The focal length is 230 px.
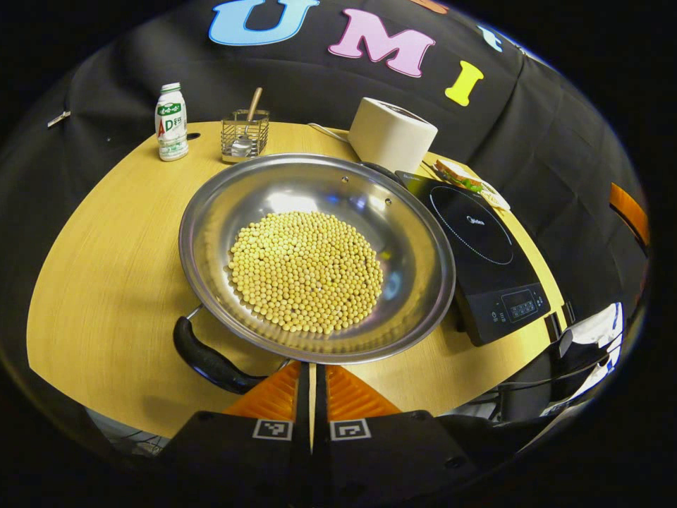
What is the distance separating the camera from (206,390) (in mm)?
139

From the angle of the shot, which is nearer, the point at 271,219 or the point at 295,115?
the point at 271,219

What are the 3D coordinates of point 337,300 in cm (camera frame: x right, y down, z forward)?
(-0.1, 5.0, 21.5)

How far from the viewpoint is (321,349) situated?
0.515ft

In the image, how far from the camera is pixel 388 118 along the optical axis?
363 millimetres

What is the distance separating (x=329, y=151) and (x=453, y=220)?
0.356 metres

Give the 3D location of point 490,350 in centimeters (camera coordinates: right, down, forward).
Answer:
(22.9, 15.6, 24.9)

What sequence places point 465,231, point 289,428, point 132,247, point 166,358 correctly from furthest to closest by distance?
point 465,231 → point 132,247 → point 166,358 → point 289,428

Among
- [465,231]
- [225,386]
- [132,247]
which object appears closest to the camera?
[225,386]

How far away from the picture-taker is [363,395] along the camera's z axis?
9.3 cm

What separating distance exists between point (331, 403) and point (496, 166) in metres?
1.334

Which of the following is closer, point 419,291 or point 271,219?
point 419,291

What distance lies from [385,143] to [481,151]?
3.041ft

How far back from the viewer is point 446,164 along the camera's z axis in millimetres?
550

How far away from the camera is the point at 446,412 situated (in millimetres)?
176

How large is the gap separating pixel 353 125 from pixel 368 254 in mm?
475

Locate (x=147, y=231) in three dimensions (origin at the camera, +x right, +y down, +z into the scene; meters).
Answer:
(-0.251, -0.036, 0.221)

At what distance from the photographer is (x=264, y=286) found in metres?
0.199

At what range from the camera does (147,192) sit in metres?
0.263

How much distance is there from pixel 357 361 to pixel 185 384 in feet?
0.513

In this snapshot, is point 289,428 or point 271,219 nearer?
point 289,428

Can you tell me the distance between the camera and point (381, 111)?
37.5 centimetres

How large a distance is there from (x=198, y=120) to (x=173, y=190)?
0.513 meters
